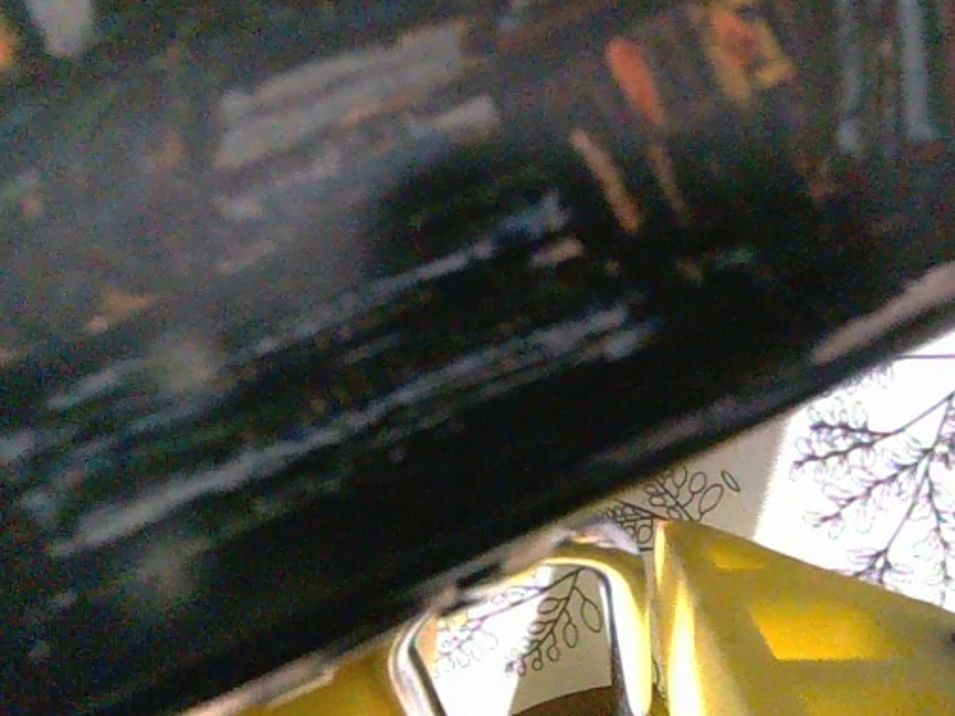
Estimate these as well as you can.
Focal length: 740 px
Q1. From the camera, how far is the tiny brass padlock at pixel column 623, row 643 in cm? Answer in a sentence.
A1. In this image, the depth of the tiny brass padlock at pixel column 623, row 643 is roughly 10.6cm.

Q2. alignment move for the tiny brass padlock at pixel column 623, row 643 in cm? Answer in a sentence.
A2. Depth aside, aligning with the tiny brass padlock at pixel column 623, row 643 needs a move of 1.1cm right and 2.0cm down.

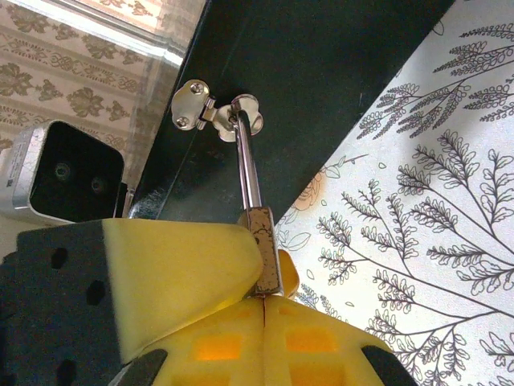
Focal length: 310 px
Q3. From the camera, how far is the small metal clasp at pixel column 201, row 104 in cm? Answer in a sentence.
A3. In this image, the depth of the small metal clasp at pixel column 201, row 104 is roughly 12.4cm.

Q4. alignment move for the small metal clasp at pixel column 201, row 104 in cm? Answer in a sentence.
A4. Depth aside, aligning with the small metal clasp at pixel column 201, row 104 needs a move of 2.4cm left and 5.1cm up.

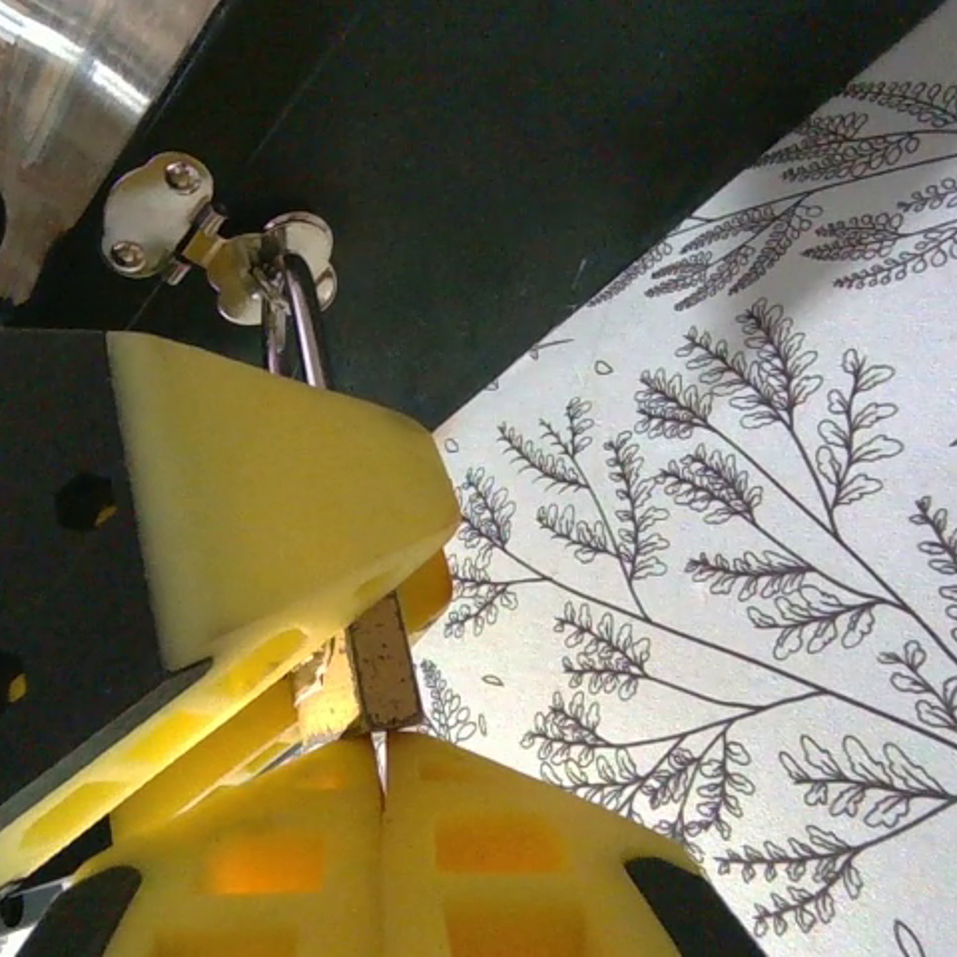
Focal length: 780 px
Q5. From the camera, how far is the brass padlock at pixel column 381, row 672 in cm? Answer in a sentence.
A5. In this image, the depth of the brass padlock at pixel column 381, row 672 is roughly 8.7cm.

Q6. alignment move for the brass padlock at pixel column 381, row 672 in cm? Answer in a sentence.
A6. Depth aside, aligning with the brass padlock at pixel column 381, row 672 needs a move of 0.0cm right and 1.5cm up.

